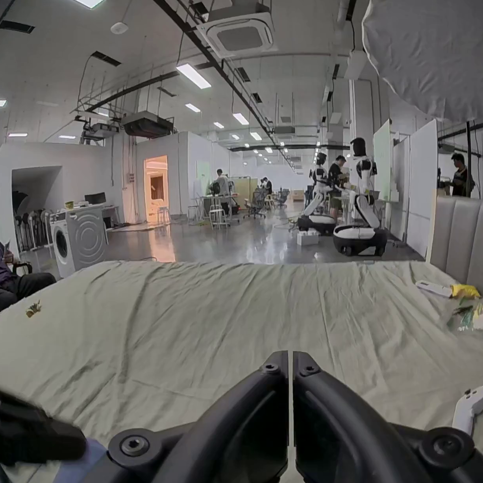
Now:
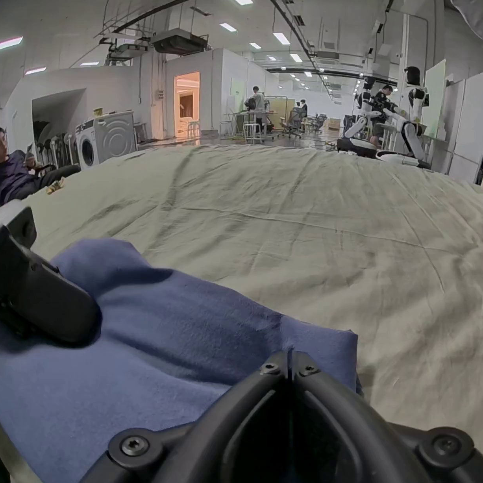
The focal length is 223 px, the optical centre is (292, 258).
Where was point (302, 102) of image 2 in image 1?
[265, 180]
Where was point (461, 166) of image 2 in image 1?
[417, 224]
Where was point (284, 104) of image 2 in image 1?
[248, 184]
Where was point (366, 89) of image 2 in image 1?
[319, 165]
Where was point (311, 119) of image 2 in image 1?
[275, 194]
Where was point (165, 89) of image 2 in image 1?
[136, 172]
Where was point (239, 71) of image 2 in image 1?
[203, 153]
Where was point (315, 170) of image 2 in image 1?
[244, 311]
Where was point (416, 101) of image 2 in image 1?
[364, 173]
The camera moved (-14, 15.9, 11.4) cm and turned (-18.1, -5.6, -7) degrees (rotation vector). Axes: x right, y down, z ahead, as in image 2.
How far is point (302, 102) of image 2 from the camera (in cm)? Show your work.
Match in image 1: (265, 180)
Lens distortion: too large to triangulate
Depth by eye ≈ 540.4 cm
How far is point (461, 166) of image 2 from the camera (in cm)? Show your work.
Match in image 1: (417, 224)
Lens distortion: too large to triangulate
Depth by eye ≈ 225.4 cm
